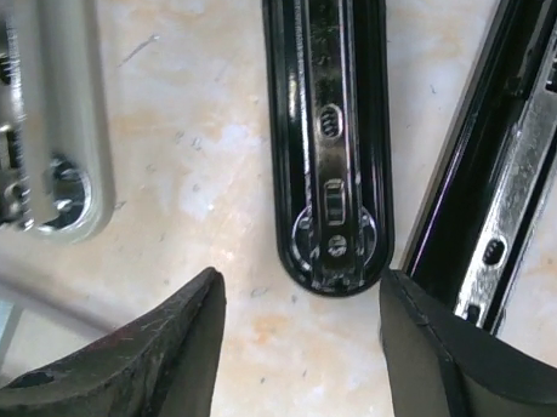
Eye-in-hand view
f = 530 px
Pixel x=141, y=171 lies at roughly 7.6 inches from the camera.
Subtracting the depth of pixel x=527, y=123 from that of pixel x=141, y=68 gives 1.5 inches.
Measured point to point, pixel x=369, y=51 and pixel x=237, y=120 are 2.1 inches apart.
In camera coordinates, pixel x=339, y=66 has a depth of 5.8 inches.
